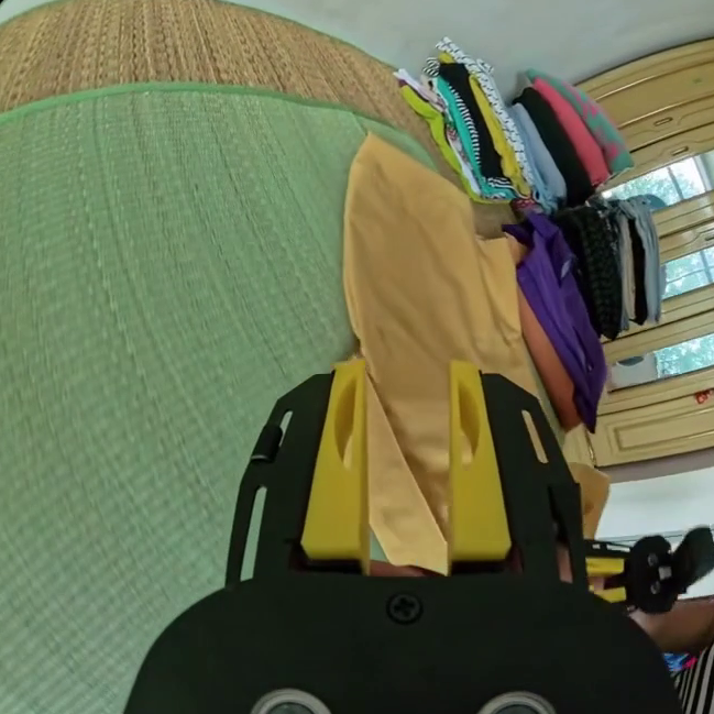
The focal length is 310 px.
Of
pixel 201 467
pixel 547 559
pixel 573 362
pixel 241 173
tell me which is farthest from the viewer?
pixel 573 362

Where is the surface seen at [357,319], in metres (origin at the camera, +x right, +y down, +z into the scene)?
(0.000, -0.032, 0.261)

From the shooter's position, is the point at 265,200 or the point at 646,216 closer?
the point at 265,200

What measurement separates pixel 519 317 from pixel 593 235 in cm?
46.1

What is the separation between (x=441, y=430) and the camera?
287 mm

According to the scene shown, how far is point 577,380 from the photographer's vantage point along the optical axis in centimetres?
48.6

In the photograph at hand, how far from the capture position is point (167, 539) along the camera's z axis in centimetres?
13.3

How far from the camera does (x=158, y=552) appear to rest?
128 millimetres

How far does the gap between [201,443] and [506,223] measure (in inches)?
28.67

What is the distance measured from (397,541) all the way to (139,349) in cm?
22.5

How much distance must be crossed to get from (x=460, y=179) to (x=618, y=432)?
1397 mm

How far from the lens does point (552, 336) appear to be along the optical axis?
0.485 metres

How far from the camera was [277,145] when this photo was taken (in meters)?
0.257

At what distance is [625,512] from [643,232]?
150.8 cm

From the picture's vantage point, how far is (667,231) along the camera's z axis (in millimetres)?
732

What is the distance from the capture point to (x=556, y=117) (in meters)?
0.604

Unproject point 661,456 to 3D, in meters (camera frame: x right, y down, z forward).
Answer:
(1.501, 0.481, 0.993)

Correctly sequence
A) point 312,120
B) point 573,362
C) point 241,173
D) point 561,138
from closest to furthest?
point 241,173
point 312,120
point 573,362
point 561,138

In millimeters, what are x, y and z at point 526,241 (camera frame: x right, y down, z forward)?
(335, -241, 542)

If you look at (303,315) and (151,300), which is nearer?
(151,300)

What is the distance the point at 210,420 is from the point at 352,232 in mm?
212

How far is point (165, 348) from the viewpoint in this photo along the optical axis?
16.4 cm

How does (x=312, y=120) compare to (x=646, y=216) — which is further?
(x=646, y=216)
